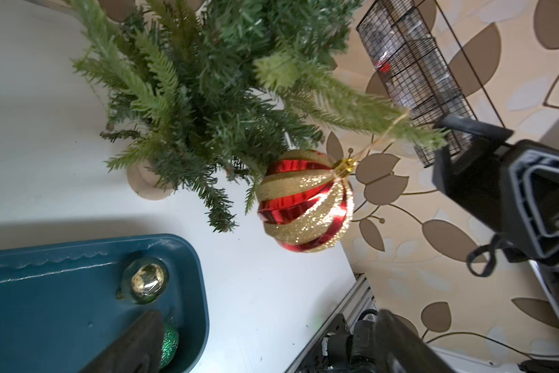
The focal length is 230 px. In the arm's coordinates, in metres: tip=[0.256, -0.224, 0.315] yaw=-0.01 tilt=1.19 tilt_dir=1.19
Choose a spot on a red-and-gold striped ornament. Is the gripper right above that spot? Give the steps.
Red-and-gold striped ornament: at (307, 200)
Where the gripper would land: (101, 342)
Error right in the picture ≈ 0.052 m
Error up in the picture ≈ 0.082 m
Picture right, in the arm's axes = (cos(yaw), sin(yaw)) = (cos(-0.01), sin(-0.01)) = (1.000, -0.010)
Picture up, in the arm's axes = (-sin(yaw), cos(yaw)) = (0.010, 1.000)
Move = error right * picture right + error up * picture up = 0.052 * (1.000, -0.010) + 0.082 * (0.010, 1.000) = (0.053, 0.081) m
New position = tip + move = (0.256, -0.224) + (0.053, 0.081) = (0.309, -0.143) m
Length of the move = sqrt(0.053^2 + 0.081^2) = 0.097 m
Lined up (within 0.02 m)? 0.097 >= 0.02, so no
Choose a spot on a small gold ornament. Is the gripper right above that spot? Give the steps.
Small gold ornament: at (146, 280)
Where the gripper would land: (101, 342)
Error right in the picture ≈ 0.020 m
Error up in the picture ≈ 0.064 m
Picture right, in the arm's axes = (cos(yaw), sin(yaw)) = (cos(-0.01), sin(-0.01)) = (1.000, -0.010)
Picture up, in the arm's axes = (-sin(yaw), cos(yaw)) = (0.010, 1.000)
Move = error right * picture right + error up * picture up = 0.020 * (1.000, -0.010) + 0.064 * (0.010, 1.000) = (0.021, 0.064) m
New position = tip + move = (0.256, -0.224) + (0.021, 0.064) = (0.277, -0.160) m
Length of the move = sqrt(0.021^2 + 0.064^2) = 0.067 m
Lined up (within 0.02 m)? 0.067 >= 0.02, so no
